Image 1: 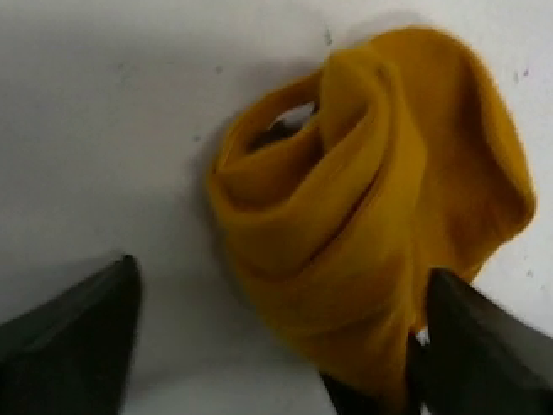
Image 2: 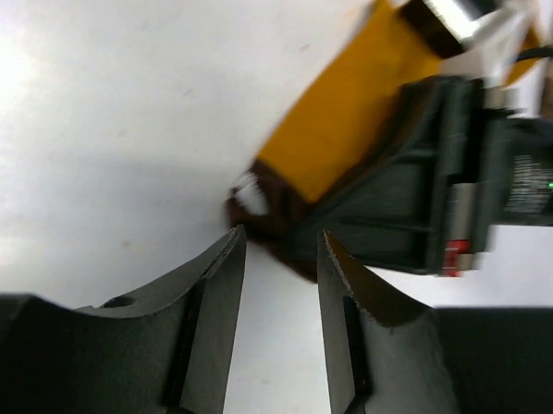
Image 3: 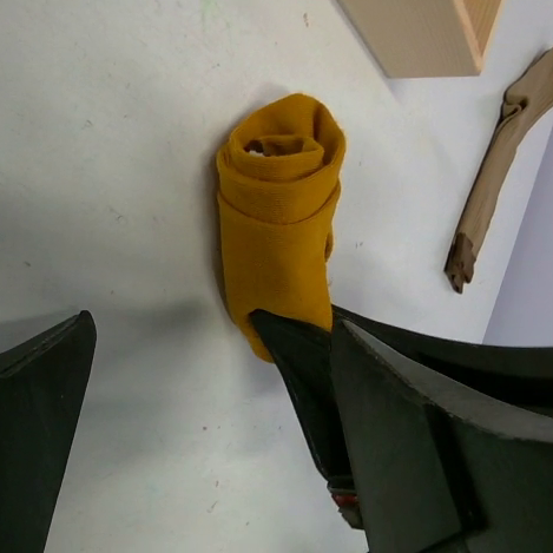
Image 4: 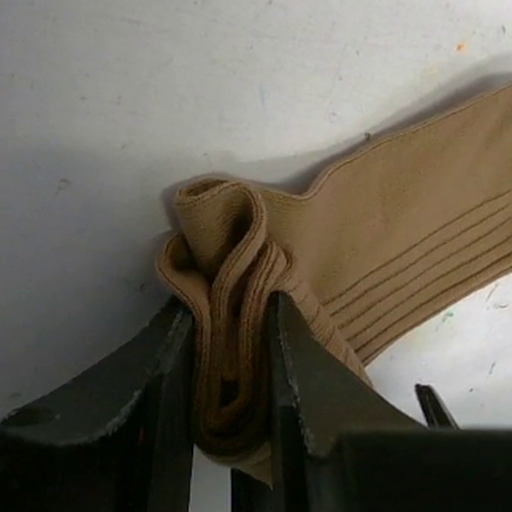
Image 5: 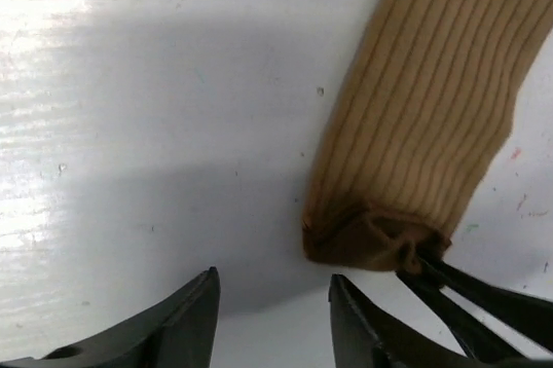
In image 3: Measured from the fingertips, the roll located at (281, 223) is 5.1 cm away.
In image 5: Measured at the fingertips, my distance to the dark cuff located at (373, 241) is 4.0 cm.
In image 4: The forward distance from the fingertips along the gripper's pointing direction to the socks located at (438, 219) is 4.8 cm.
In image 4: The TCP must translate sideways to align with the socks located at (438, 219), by 6.2 cm right.
